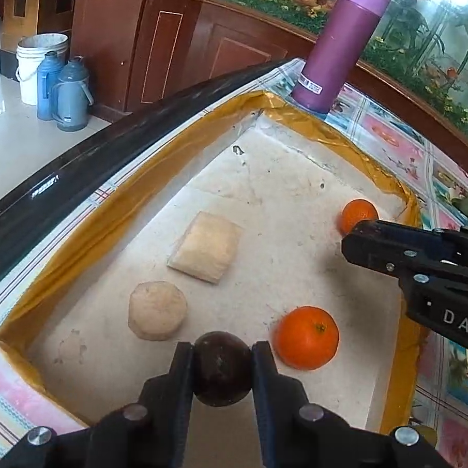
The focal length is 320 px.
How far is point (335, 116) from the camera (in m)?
0.417
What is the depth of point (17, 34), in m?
1.245
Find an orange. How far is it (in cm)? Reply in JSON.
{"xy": [304, 338], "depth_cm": 15.5}
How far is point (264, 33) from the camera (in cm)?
101.1
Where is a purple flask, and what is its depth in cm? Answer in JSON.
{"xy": [353, 19], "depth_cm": 28.1}
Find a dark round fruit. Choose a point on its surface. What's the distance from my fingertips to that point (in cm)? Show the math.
Where the fingertips would meet: at (220, 352), depth ≈ 13.1 cm
Dark round fruit: at (221, 366), depth ≈ 10.9 cm
Forward = object depth - fingertip depth = 10.9 - 13.1 = -2.2 cm
Right of the fingertips ≈ 0.0 cm
Down from the fingertips ≈ 0.0 cm
Total distance = √(forward² + right² + down²) = √((-2.2)² + 0.0² + 0.0²) = 2.2 cm
